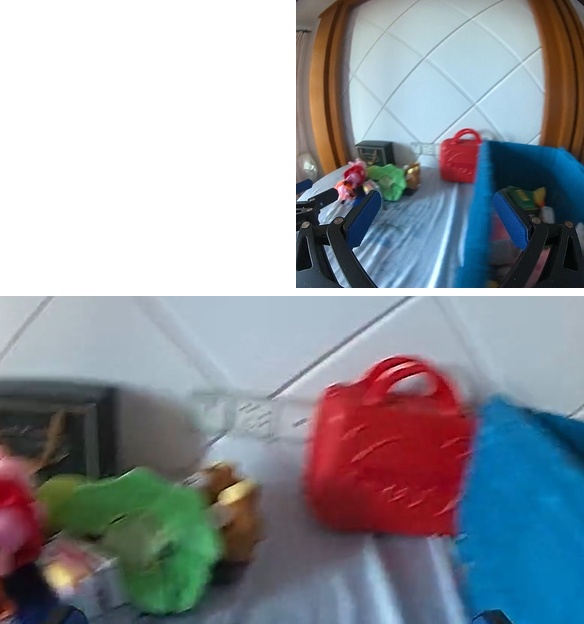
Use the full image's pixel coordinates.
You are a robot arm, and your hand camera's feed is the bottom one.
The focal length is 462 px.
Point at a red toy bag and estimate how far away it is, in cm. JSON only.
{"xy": [388, 459], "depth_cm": 71.2}
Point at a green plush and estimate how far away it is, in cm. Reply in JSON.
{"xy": [164, 549], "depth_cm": 58.8}
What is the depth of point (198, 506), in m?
0.614
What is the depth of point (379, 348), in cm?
80.1
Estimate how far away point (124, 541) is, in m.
0.579
